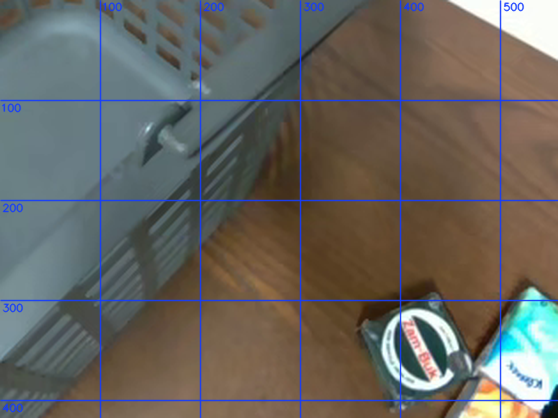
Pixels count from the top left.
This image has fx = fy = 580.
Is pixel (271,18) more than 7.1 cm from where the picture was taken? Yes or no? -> Yes.
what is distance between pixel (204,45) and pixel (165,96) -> Measured point to point, pixel (204,45) and pixel (165,96) are 6.9 cm apart.
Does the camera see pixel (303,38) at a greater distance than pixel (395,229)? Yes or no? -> No.
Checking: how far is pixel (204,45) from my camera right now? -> Judging by eye, pixel (204,45) is 40.7 cm from the camera.
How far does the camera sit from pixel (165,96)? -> In this image, the depth of pixel (165,96) is roughly 45.8 cm.
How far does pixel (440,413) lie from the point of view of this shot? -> Pixel (440,413) has a depth from the camera of 41.0 cm.
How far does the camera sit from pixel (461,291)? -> Seen from the camera, pixel (461,291) lies at a depth of 44.7 cm.
